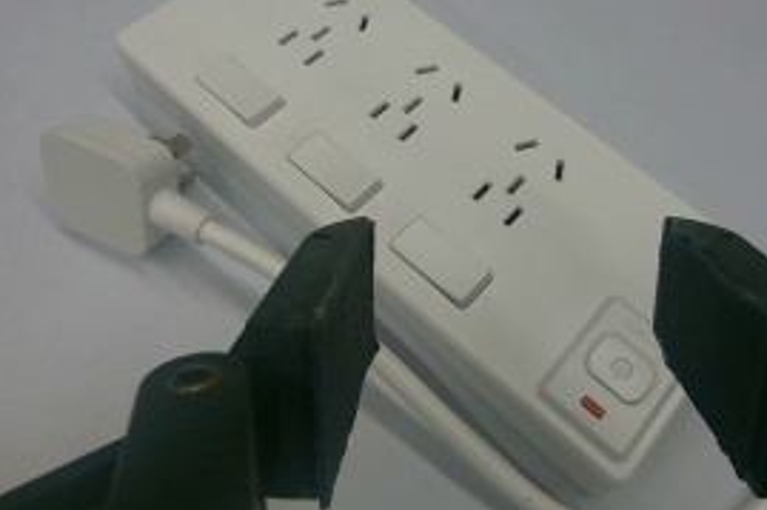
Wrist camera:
If I put my fingers on the left side of the power strip, from the camera's view, are they between the power strip and the plug?

Yes

If I flick the plug sideways toward whichever left-or-right border of the image is farthest, does it go left or right?

Right

Suppose the power button at pixel (620, 366) slid a tiny bit right within the picture. Would its on-screen distance from the power strip grow?

Yes

